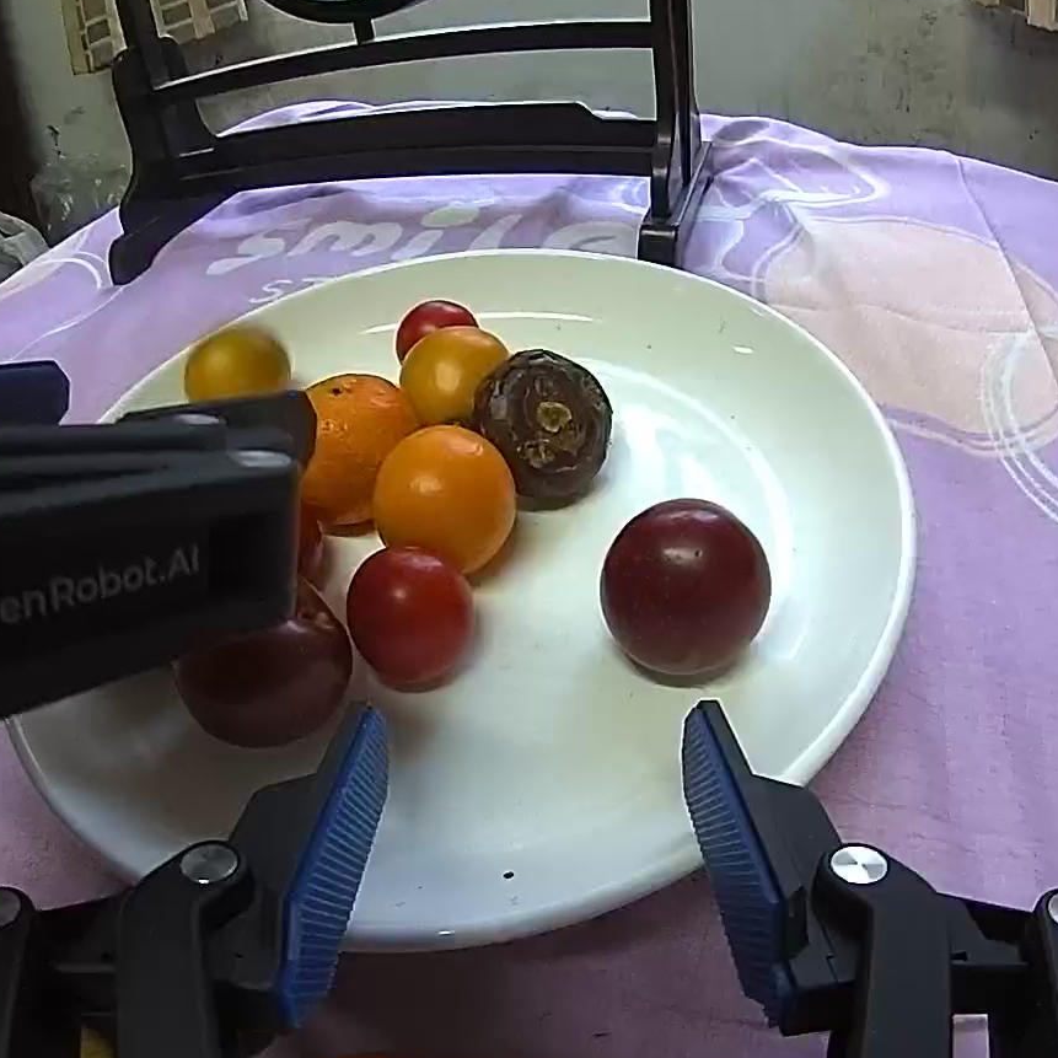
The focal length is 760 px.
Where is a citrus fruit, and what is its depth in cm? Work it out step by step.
Position in the image: (447, 482)
Edges: (380, 470), (514, 518)
Span in pixels = √((514 - 380)² + (518 - 470)²) = 142 px
Actual span ≈ 3.6 cm
Depth = focal length · actual span / span in pixels = 760 · 3.6 / 142 = 19.3 cm
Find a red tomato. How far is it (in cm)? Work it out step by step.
Position in the image: (407, 599)
Edges: (380, 550), (443, 678)
Span in pixels = √((443 - 380)² + (678 - 550)²) = 143 px
Actual span ≈ 3.3 cm
Depth = focal length · actual span / span in pixels = 760 · 3.3 / 143 = 17.5 cm
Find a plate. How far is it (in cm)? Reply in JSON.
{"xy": [536, 775], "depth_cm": 16.0}
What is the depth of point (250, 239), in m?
0.412
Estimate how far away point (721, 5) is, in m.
0.760
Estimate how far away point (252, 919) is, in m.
0.071
